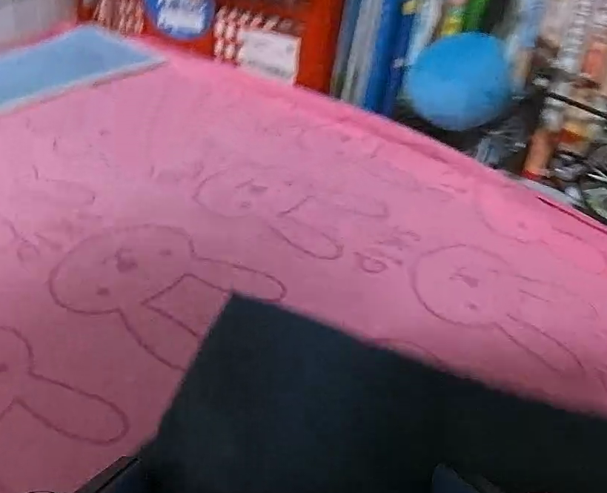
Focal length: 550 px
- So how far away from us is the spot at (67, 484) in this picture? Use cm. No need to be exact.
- 16 centimetres
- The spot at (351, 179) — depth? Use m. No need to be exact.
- 0.34 metres
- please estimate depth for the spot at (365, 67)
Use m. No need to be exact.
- 0.42 metres
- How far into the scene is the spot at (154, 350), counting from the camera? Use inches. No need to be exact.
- 8 inches
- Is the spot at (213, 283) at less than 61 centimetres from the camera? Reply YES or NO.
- YES
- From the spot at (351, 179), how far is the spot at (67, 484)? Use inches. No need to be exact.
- 10 inches
